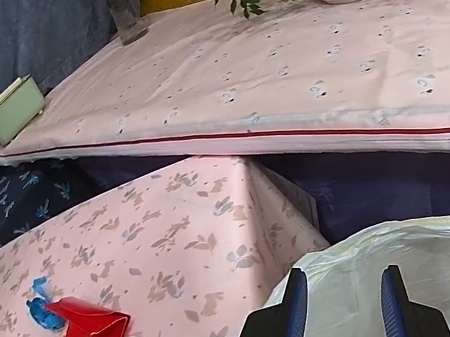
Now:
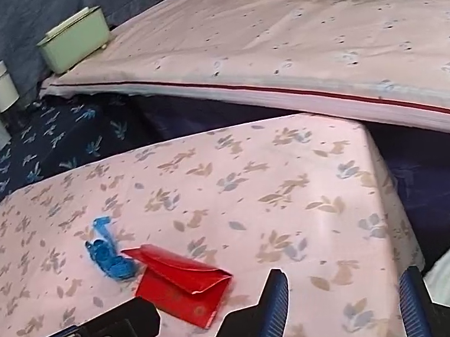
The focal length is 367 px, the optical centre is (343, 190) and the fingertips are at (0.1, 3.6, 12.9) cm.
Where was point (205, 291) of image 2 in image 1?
[102, 332]
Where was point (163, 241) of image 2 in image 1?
[83, 293]
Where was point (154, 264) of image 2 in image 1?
[66, 313]
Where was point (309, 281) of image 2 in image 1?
[184, 315]
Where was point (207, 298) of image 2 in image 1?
out of view
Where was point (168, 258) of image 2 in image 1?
[78, 307]
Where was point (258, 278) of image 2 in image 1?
[148, 316]
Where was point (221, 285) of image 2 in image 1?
[118, 326]
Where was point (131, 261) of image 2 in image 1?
[55, 313]
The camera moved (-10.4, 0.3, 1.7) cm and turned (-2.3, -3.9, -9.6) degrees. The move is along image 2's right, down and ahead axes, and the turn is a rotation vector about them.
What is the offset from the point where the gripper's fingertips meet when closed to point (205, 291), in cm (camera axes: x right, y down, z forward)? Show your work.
Match in image 1: (102, 332)
Lens distortion: too large to triangulate
Depth by eye ≈ 27.0 cm
Right of the camera ≈ -10.9 cm
Down from the camera ≈ 8.1 cm
Offset = (right, down, depth) − fingertips = (-10.9, 8.1, 27.0) − (0.1, 3.6, 12.9) = (-11.0, 4.5, 14.1) cm
Between the fingers? no
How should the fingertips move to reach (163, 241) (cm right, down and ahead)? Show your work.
Match in image 1: (83, 293)
Lens distortion: too large to triangulate
Depth by eye ≈ 32.5 cm
Right of the camera ≈ -17.6 cm
Down from the camera ≈ 5.0 cm
Offset = (right, down, depth) − fingertips = (-17.6, 5.0, 32.5) − (0.1, 3.6, 12.9) = (-17.7, 1.4, 19.6) cm
Between the fingers? no
